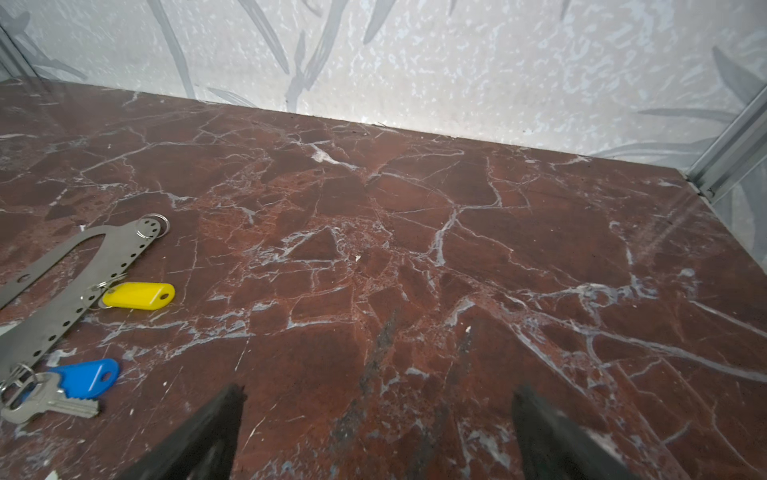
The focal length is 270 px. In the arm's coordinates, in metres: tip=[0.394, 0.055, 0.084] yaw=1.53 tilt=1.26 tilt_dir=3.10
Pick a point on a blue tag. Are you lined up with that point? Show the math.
Blue tag: at (89, 379)
Where the gripper would land if lowered vertically: (368, 447)
Error right in the picture ≈ -0.173 m
Error up in the picture ≈ 0.033 m
Picture right, in the arm's axes = (cos(yaw), sin(yaw)) = (cos(1.53), sin(1.53)) = (0.041, 0.999)
Picture up, in the arm's axes = (-sin(yaw), cos(yaw)) = (-0.999, 0.041)
Move = error right × picture right + error up × picture up = -0.173 × (0.041, 0.999) + 0.033 × (-0.999, 0.041) = (-0.040, -0.171) m
Goal = tip + move = (0.394, 0.055) + (-0.040, -0.171) = (0.354, -0.116) m
Distance to move = √((-0.040)² + (-0.171)²) = 0.176 m
Lined up (within 0.02 m)? 0.176 ≥ 0.02, so no
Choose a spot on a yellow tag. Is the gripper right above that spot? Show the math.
Yellow tag: at (140, 295)
Where the gripper would land if lowered vertically: (368, 447)
Error right in the picture ≈ -0.172 m
Error up in the picture ≈ 0.088 m
Picture right, in the arm's axes = (cos(yaw), sin(yaw)) = (cos(1.53), sin(1.53)) = (0.041, 0.999)
Picture up, in the arm's axes = (-sin(yaw), cos(yaw)) = (-0.999, 0.041)
Move = error right × picture right + error up × picture up = -0.172 × (0.041, 0.999) + 0.088 × (-0.999, 0.041) = (-0.095, -0.168) m
Goal = tip + move = (0.394, 0.055) + (-0.095, -0.168) = (0.299, -0.113) m
Distance to move = √((-0.095)² + (-0.168)²) = 0.193 m
Lined up (within 0.02 m)? 0.193 ≥ 0.02, so no
